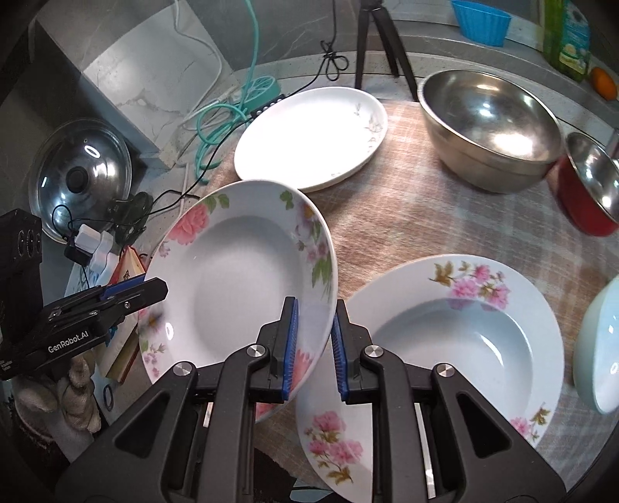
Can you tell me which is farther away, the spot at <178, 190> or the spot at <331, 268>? spot at <178, 190>
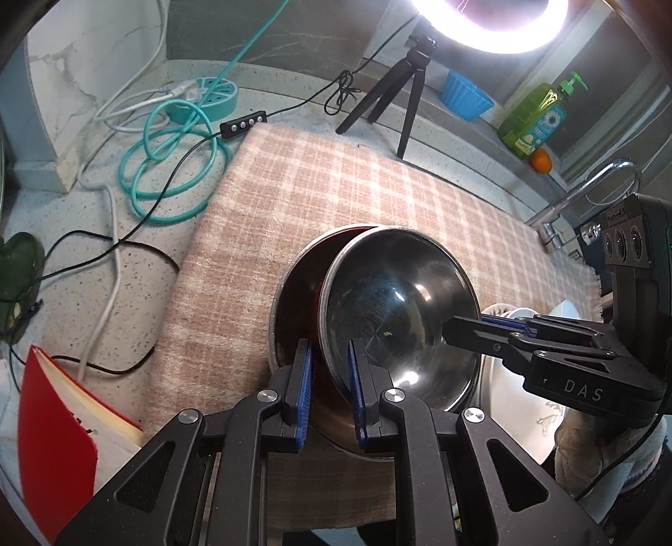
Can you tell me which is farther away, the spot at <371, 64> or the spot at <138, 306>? spot at <371, 64>
